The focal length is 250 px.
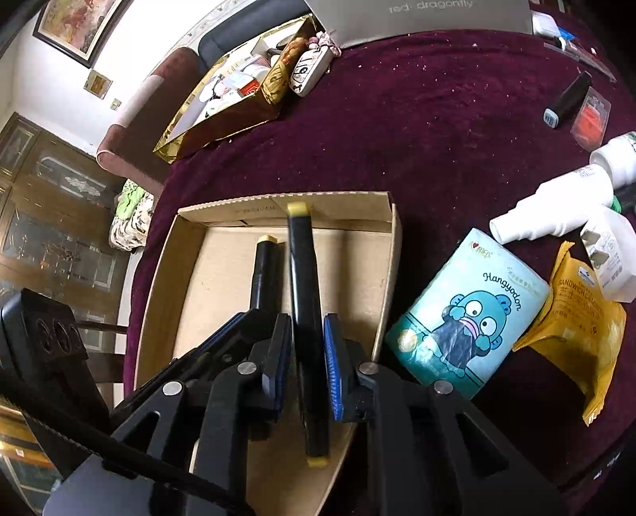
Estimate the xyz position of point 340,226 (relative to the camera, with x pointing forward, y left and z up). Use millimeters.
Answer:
(151, -22, 22)

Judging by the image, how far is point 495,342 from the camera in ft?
0.253

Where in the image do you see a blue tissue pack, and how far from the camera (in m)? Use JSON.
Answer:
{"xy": [469, 313], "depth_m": 0.088}

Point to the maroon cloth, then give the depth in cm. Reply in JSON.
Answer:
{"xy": [437, 131], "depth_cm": 13.9}

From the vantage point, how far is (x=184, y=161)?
0.318 metres

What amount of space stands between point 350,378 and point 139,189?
6.841 ft

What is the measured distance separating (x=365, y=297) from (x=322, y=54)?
0.273 m

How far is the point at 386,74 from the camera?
0.178 metres

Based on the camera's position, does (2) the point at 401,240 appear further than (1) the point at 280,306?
No

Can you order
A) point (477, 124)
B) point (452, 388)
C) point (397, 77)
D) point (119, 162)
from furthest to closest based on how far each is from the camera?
point (119, 162) > point (397, 77) > point (477, 124) > point (452, 388)

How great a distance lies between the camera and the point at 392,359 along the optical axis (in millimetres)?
116

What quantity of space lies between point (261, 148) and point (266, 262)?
0.457ft

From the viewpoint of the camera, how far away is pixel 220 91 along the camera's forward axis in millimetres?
294

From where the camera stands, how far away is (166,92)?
37.76 inches

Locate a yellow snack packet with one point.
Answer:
[576,329]

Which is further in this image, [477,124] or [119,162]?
[119,162]

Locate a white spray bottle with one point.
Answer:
(557, 210)

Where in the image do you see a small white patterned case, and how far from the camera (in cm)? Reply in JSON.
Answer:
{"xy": [312, 69], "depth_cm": 21.6}

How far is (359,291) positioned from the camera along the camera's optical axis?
0.451 feet

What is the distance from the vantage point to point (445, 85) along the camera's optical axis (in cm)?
14.3

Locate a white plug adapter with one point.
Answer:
(608,254)

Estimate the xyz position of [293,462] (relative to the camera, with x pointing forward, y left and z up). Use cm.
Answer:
(12.0, 0.8, -13.1)

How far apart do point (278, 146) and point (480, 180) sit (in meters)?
0.181
